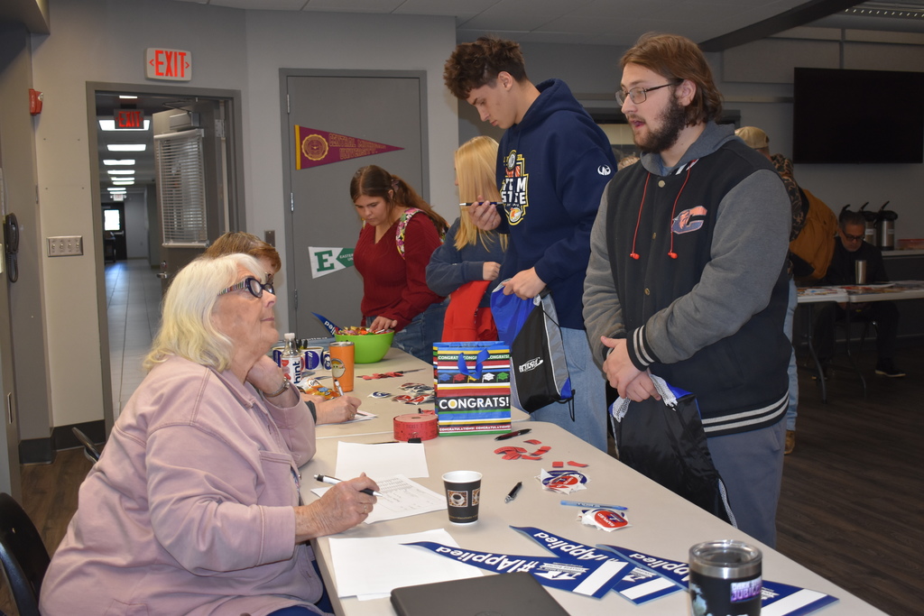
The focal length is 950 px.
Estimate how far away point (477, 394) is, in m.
2.580
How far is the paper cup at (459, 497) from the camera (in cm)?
187.0
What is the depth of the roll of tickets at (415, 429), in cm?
259.8
